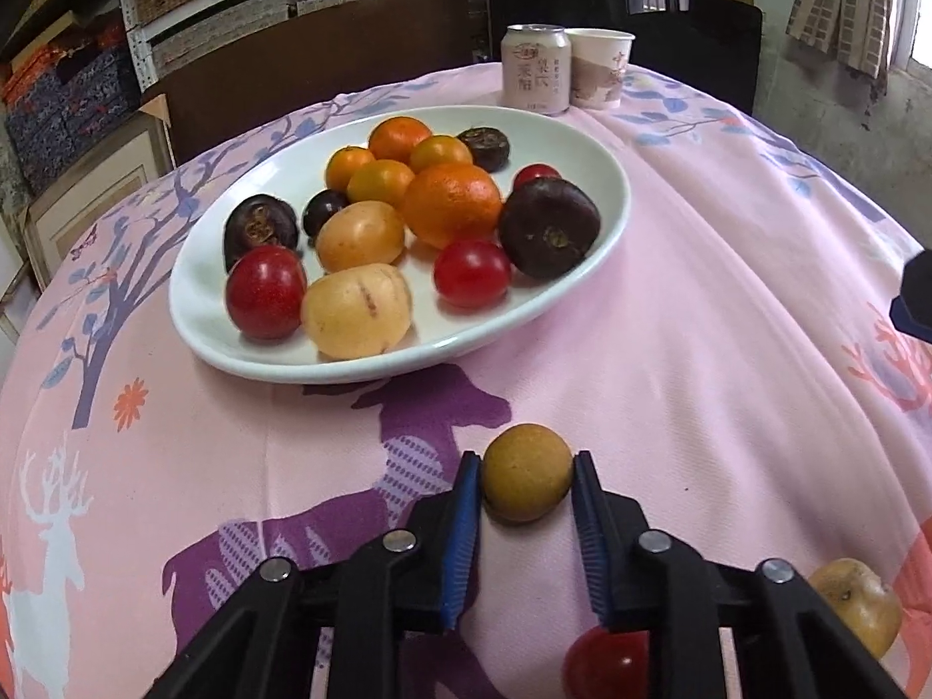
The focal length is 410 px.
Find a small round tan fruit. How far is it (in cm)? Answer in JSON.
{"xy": [526, 473], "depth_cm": 11.2}
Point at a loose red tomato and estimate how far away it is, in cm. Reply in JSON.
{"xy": [608, 672], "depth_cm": 7.8}
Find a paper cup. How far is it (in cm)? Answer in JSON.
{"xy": [601, 68], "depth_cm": 31.6}
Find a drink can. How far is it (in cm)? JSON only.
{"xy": [536, 68], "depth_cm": 29.6}
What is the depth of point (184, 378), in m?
0.155
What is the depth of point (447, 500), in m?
0.094
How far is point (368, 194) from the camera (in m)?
0.193
